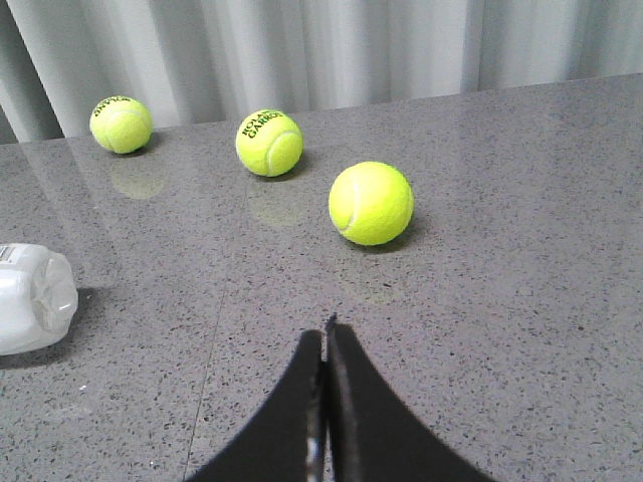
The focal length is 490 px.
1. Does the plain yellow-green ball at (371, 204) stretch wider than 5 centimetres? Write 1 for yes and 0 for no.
1
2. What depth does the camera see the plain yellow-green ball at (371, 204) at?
Around 36.7 centimetres.
